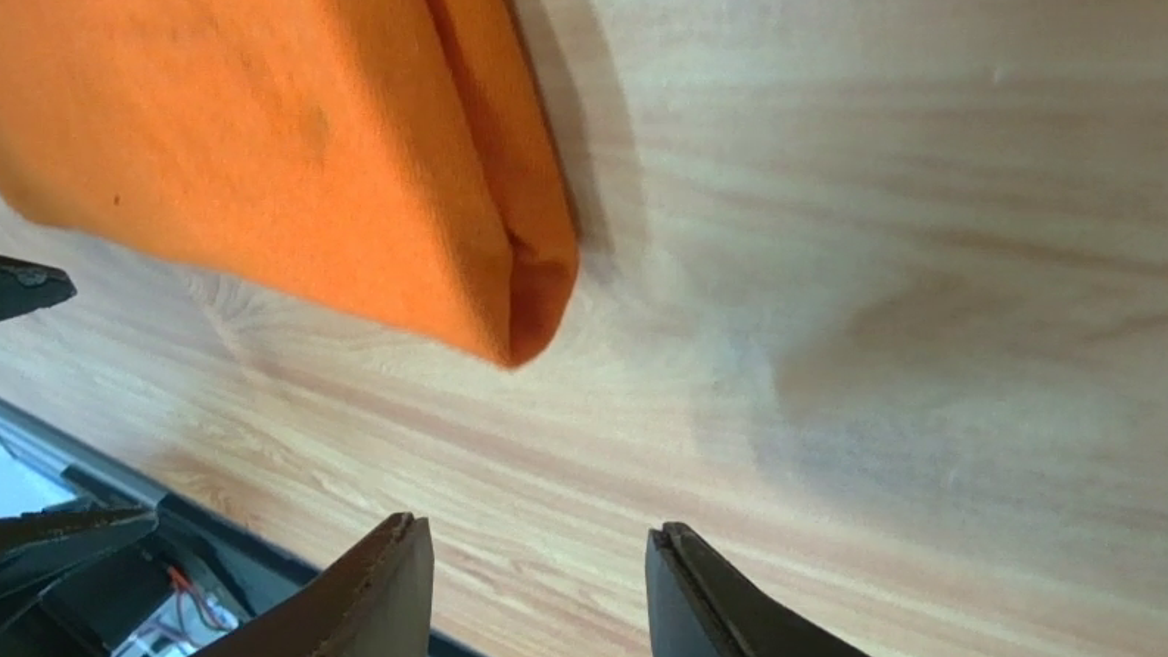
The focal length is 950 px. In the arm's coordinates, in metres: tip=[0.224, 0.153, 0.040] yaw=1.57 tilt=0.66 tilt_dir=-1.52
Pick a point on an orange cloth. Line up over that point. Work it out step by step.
Orange cloth: at (226, 72)
Where the gripper would land: (643, 412)
Gap right in the picture ≈ -0.062 m
Gap up in the picture ≈ 0.052 m
Picture right, in the arm's axes = (cos(yaw), sin(yaw)) = (cos(1.57), sin(1.57)) = (0.001, 1.000)
Picture up, in the arm's axes = (-sin(yaw), cos(yaw)) = (-1.000, 0.001)
Move = gap right * picture right + gap up * picture up = -0.062 * (0.001, 1.000) + 0.052 * (-1.000, 0.001) = (-0.052, -0.062) m
New position = tip + move = (0.224, 0.153) + (-0.052, -0.062) = (0.172, 0.091) m
Length of the move = sqrt((-0.052)^2 + (-0.062)^2) = 0.081 m
Lined up to begin with (within 0.02 m)? 0.081 >= 0.02, so no
